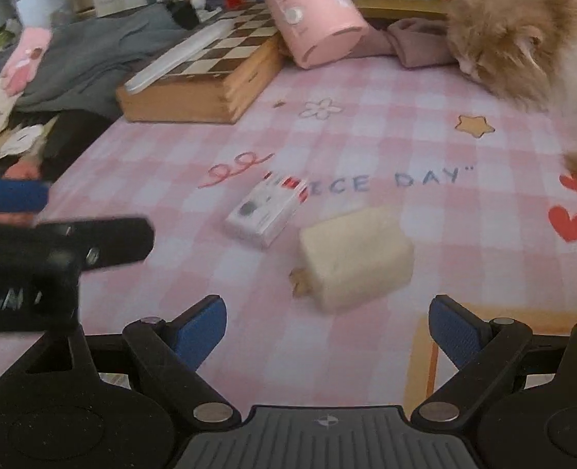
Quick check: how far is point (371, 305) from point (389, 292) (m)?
0.013 meters.
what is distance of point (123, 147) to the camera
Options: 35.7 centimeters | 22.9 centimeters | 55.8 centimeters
35.7 centimeters
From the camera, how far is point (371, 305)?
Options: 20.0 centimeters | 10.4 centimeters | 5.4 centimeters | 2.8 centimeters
20.0 centimeters
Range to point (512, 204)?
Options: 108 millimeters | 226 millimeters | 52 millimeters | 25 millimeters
226 millimeters
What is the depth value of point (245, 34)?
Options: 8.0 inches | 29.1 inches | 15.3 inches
15.3 inches
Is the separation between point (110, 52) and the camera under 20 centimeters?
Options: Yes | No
No
